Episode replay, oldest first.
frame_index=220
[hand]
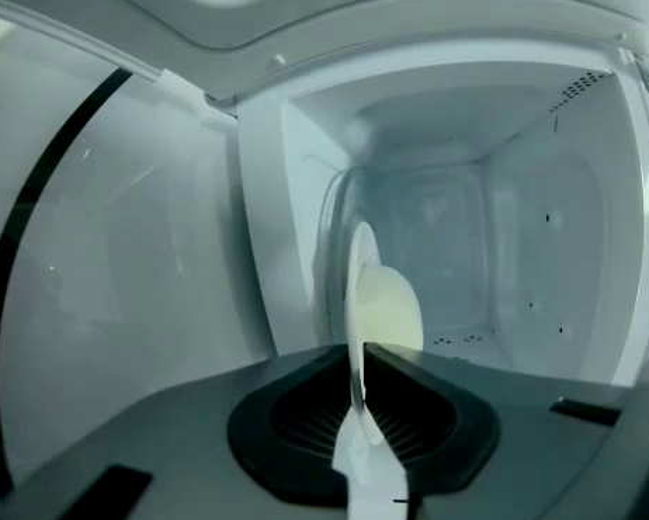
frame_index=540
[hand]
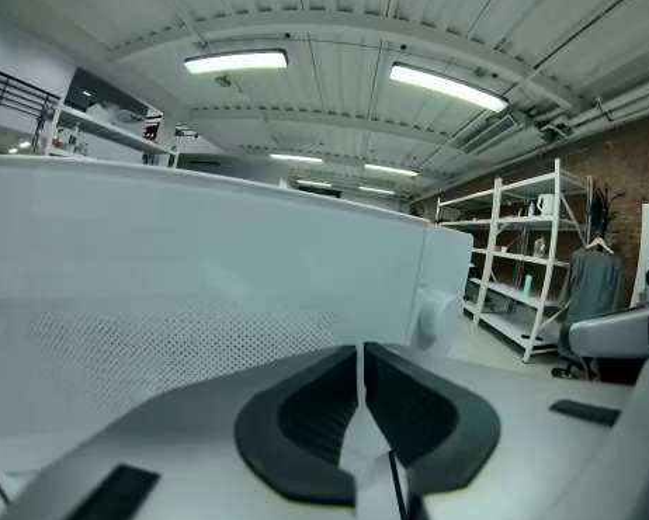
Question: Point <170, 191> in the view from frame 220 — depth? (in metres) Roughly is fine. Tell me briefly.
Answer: Its depth is about 0.09 m.

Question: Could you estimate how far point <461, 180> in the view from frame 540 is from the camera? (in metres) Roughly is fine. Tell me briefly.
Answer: The depth is 3.76 m.

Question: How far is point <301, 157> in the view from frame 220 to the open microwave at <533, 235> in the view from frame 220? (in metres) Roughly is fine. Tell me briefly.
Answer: ~0.24 m

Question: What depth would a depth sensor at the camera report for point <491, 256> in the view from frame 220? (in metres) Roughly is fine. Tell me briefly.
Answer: Looks like 0.26 m.

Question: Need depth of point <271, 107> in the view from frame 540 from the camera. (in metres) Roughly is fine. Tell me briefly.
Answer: 3.10 m, roughly.

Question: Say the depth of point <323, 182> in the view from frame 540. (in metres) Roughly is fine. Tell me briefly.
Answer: About 4.31 m from the camera.

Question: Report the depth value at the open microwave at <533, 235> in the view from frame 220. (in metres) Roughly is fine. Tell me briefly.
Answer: 0.16 m.

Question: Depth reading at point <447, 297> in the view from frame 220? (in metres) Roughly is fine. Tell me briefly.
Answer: The depth is 0.31 m.

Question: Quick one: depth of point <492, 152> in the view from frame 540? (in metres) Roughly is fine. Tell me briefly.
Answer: The depth is 2.47 m.

